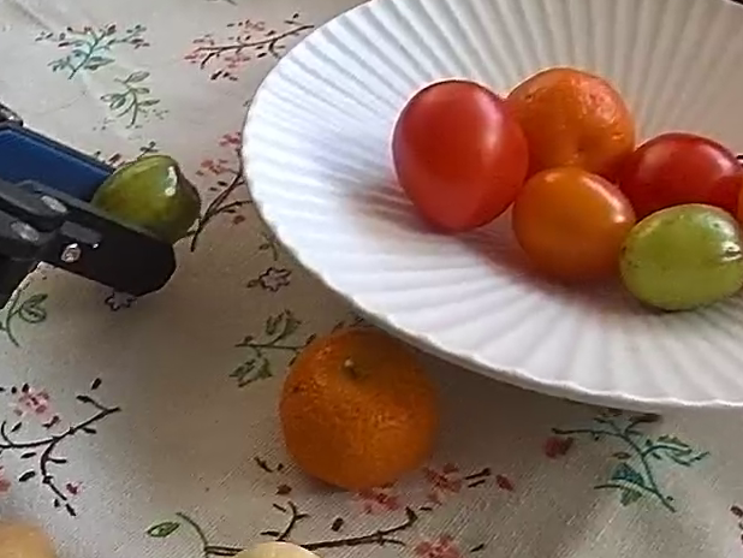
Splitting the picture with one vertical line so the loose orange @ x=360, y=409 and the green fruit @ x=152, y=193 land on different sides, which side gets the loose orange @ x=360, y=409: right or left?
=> right
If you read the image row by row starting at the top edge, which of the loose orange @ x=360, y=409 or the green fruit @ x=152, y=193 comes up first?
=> the green fruit
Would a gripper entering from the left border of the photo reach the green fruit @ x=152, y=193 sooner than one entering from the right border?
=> yes
